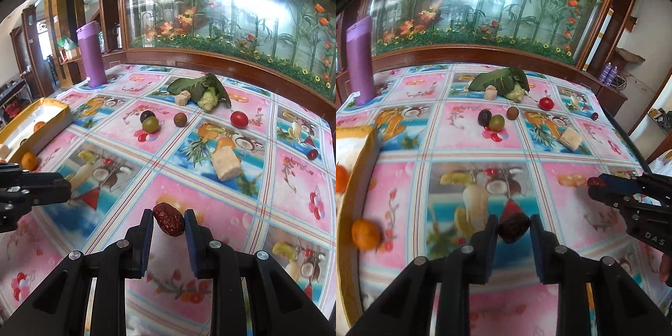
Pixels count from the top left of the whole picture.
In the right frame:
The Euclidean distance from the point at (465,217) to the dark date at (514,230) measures 6.2 cm.
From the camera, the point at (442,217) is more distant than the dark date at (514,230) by 3.5 cm.
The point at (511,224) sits 11.2 cm from the camera.
